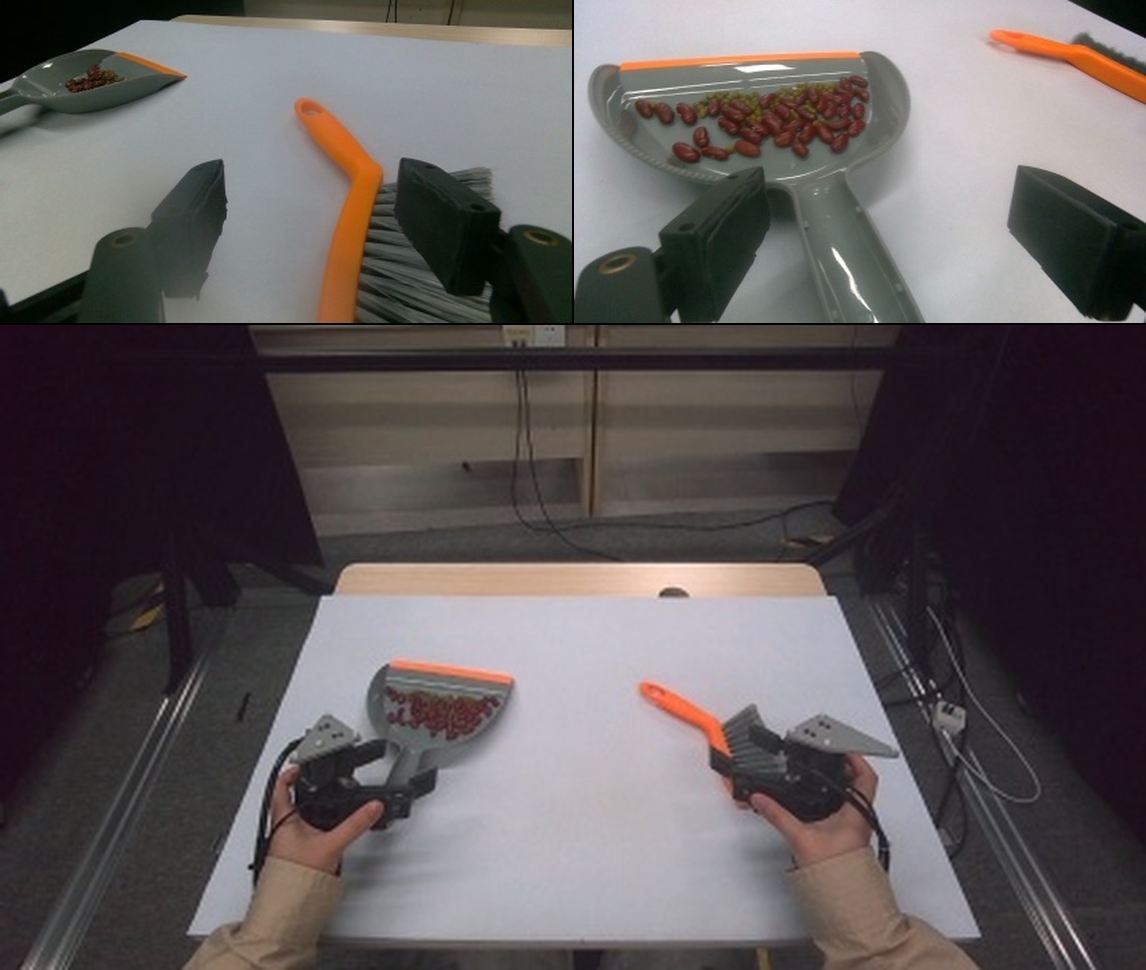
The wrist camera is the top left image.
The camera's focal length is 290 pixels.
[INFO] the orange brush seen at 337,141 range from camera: 8 inches
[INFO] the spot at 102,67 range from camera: 16 inches
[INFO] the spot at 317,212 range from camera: 7 inches
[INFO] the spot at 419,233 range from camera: 3 inches
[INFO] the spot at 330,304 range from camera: 5 inches
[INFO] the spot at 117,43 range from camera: 20 inches
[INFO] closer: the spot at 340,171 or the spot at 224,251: the spot at 224,251
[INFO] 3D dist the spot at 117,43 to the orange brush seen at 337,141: 19 inches
